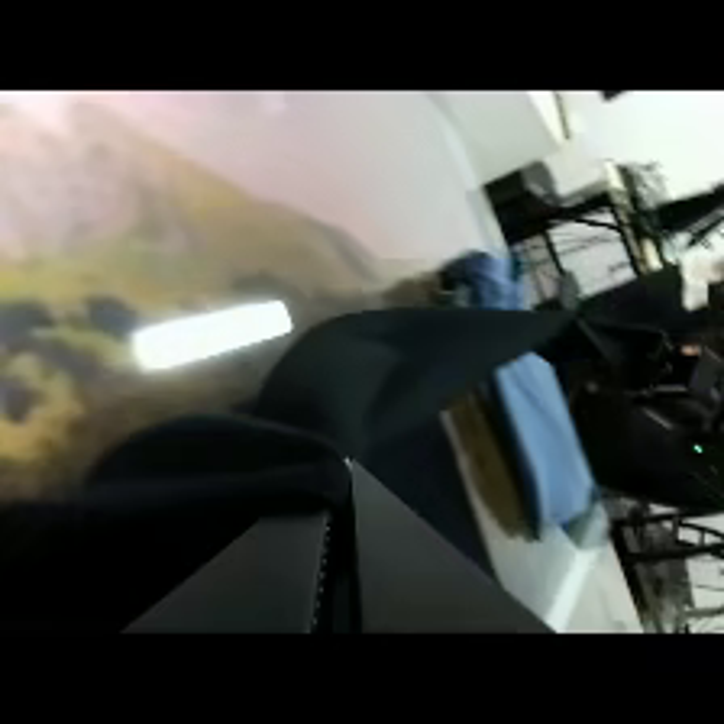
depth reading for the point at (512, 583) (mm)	876
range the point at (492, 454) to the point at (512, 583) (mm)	147
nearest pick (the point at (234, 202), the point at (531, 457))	point at (234, 202)
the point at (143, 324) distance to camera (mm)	515
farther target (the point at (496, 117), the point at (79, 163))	point at (496, 117)
